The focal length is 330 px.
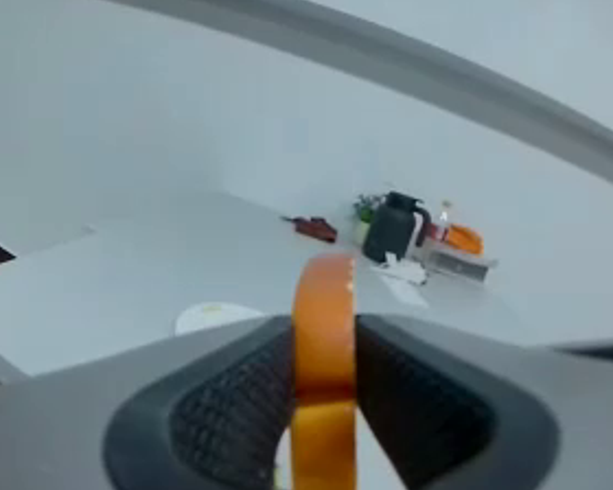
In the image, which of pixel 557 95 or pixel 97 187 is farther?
pixel 97 187

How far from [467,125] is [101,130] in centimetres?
140.9

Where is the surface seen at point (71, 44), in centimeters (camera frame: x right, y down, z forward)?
(-99.2, -76.1, 101.8)

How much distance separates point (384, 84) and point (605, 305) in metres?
1.49

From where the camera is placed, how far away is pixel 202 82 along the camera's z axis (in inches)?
41.67

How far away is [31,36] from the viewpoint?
100.4cm

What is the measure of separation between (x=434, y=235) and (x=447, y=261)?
0.508 ft

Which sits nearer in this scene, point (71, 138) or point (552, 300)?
point (71, 138)

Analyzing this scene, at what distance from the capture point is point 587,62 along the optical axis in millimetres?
878

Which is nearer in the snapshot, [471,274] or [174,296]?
[174,296]

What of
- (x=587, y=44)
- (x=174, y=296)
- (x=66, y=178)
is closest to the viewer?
(x=174, y=296)

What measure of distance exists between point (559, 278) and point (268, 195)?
1.27 meters

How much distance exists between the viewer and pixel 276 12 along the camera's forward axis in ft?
3.22

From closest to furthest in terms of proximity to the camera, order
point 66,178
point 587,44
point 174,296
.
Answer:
point 174,296, point 587,44, point 66,178

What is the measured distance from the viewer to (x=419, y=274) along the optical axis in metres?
0.87

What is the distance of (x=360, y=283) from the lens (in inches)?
29.86

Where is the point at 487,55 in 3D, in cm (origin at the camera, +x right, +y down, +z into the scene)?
(61.4, -60.0, 88.7)

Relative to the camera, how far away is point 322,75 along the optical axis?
1046 millimetres

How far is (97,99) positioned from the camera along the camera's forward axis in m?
1.08

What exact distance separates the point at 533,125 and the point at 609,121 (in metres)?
0.32

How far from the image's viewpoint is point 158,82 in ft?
3.48

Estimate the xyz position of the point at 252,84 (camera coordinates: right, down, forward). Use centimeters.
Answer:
(-19.5, -56.0, 105.8)

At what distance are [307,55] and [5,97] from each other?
137.9cm
